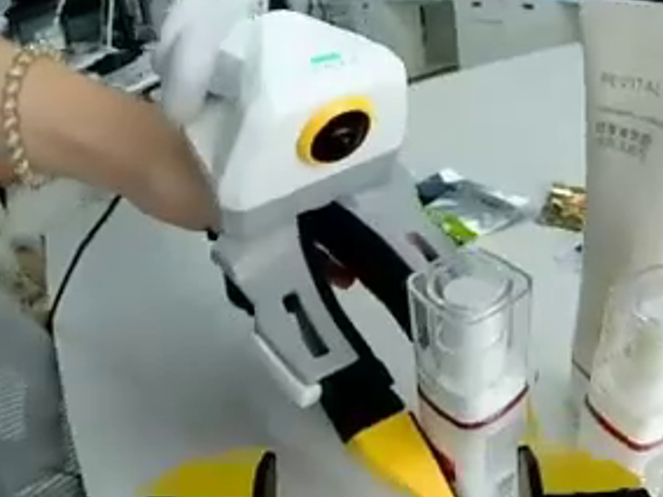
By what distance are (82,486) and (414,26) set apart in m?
3.839

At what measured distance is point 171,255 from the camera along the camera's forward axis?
17.44 inches

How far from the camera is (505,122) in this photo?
22.96 inches

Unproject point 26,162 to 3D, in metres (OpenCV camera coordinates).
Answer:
(-0.159, -0.043, 0.218)

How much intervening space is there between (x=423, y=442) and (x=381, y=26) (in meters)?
3.796

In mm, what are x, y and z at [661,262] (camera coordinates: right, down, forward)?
(109, 5, 139)

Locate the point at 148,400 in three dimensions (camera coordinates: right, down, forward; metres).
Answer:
(-0.117, 0.094, 0.286)

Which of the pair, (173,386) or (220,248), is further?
(173,386)

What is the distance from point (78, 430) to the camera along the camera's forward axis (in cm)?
27.0

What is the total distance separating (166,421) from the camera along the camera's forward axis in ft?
0.880

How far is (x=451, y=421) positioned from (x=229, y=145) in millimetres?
107

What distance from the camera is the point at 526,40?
2430mm

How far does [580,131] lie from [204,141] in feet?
1.640

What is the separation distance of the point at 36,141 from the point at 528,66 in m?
0.875

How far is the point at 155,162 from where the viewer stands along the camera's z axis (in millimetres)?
214

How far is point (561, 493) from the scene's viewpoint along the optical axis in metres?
0.077

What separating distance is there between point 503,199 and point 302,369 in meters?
0.305

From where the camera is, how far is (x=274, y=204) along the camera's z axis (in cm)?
16.8

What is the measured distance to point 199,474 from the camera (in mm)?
95

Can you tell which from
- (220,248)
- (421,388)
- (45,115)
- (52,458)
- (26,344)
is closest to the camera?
(421,388)

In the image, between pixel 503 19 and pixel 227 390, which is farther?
pixel 503 19

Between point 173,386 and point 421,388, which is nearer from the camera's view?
point 421,388

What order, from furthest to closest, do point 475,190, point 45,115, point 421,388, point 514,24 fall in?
1. point 514,24
2. point 475,190
3. point 45,115
4. point 421,388
